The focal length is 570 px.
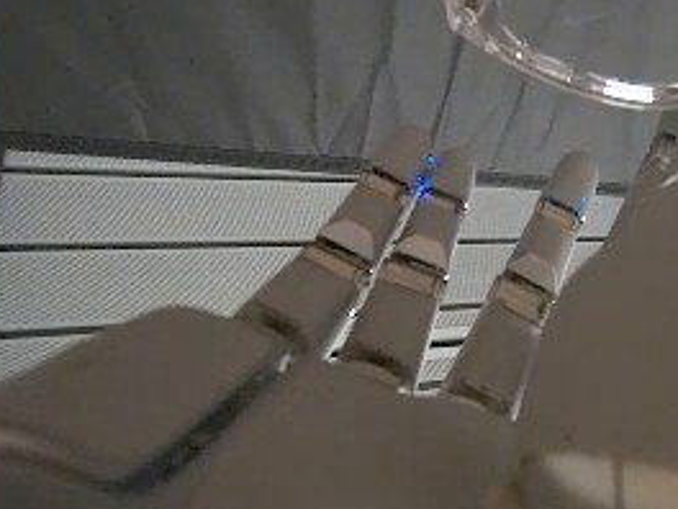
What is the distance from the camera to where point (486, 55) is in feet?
2.229

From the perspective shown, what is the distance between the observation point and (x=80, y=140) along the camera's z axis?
84.1cm

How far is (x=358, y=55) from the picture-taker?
696 millimetres

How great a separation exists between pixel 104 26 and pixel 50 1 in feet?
0.148

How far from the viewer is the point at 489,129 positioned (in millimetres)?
787

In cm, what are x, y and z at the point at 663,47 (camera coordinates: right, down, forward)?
(40.9, -24.7, 64.9)

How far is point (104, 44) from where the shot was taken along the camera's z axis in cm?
71.1

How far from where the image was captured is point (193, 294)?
1.533m

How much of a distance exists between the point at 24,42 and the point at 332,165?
350 mm

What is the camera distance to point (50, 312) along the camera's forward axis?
149.1 cm

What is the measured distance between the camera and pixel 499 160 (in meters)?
0.843

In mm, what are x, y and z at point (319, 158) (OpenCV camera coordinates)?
(-16, -126, 856)

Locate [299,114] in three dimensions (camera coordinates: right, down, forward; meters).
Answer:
(-0.040, -0.165, 0.782)

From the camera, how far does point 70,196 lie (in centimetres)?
160.0
